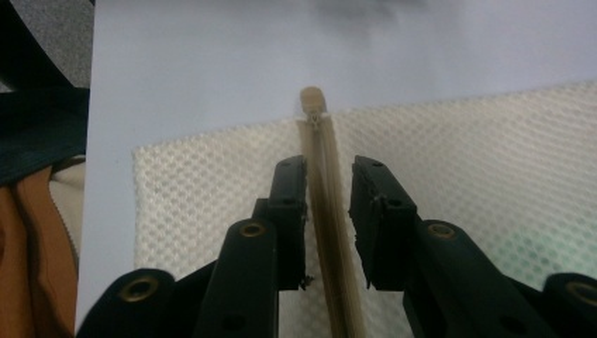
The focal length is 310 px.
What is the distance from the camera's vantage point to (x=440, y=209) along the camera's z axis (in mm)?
136

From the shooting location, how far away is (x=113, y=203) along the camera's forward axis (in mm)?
137

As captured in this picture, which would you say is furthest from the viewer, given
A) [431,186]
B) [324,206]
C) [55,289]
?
[55,289]

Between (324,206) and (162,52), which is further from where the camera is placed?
(162,52)

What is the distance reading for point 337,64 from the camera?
0.159m

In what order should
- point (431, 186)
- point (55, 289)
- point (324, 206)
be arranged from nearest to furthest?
point (324, 206) < point (431, 186) < point (55, 289)

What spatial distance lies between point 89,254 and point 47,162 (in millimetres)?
138

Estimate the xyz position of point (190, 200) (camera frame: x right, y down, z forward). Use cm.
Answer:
(-4.7, 1.4, 13.5)

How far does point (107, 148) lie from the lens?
0.473ft

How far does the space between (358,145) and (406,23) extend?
0.079m

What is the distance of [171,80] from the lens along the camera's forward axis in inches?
6.10

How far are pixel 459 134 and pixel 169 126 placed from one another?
0.141 meters

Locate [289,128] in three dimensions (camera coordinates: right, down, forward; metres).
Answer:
(-0.004, -0.020, 0.146)

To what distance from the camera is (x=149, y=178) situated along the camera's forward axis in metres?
0.138

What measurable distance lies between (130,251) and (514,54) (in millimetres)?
213

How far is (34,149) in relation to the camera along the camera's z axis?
23.1 cm

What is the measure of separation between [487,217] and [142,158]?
158 mm

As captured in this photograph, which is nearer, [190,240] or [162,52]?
[190,240]

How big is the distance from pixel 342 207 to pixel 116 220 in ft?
0.329

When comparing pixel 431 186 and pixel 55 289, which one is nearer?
pixel 431 186

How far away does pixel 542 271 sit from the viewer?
0.410ft

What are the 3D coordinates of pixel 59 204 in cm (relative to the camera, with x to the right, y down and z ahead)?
(-15.5, 2.3, 19.8)

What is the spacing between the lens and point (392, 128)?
14.8cm
